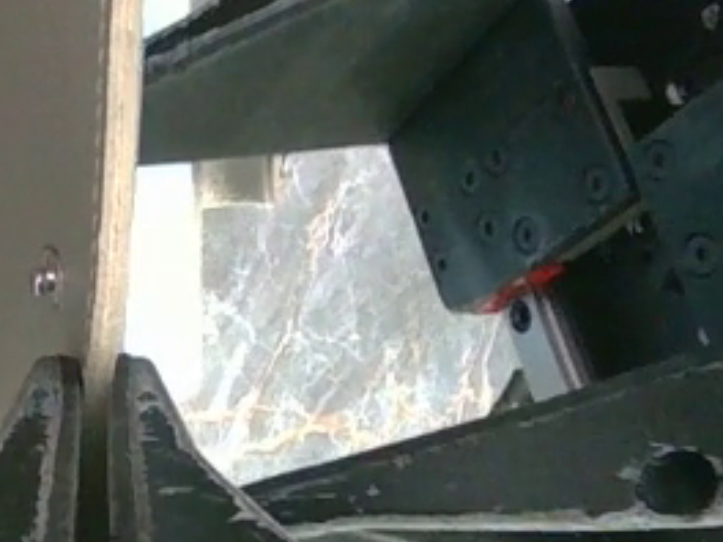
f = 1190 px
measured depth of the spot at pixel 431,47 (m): 0.202
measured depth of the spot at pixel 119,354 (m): 0.136
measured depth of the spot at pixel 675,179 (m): 0.177
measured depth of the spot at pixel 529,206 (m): 0.202
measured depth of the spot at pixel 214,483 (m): 0.101
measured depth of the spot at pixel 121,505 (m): 0.097
